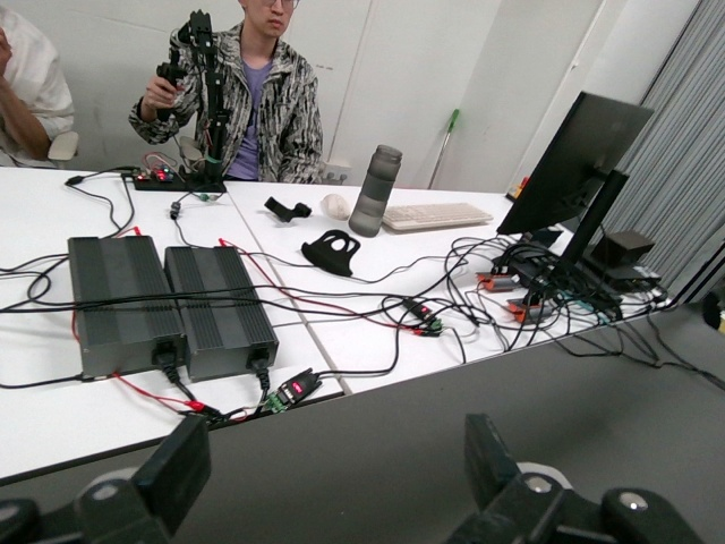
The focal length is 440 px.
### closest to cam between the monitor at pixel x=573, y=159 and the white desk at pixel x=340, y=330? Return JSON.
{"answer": "white desk"}

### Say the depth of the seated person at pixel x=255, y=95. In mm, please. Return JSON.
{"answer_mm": 1478}

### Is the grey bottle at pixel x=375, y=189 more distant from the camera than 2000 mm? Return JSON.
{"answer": false}

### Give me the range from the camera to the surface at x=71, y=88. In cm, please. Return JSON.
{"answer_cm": 169.3}

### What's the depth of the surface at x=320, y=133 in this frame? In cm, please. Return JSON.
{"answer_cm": 158.6}

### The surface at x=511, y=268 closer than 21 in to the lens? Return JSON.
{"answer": false}

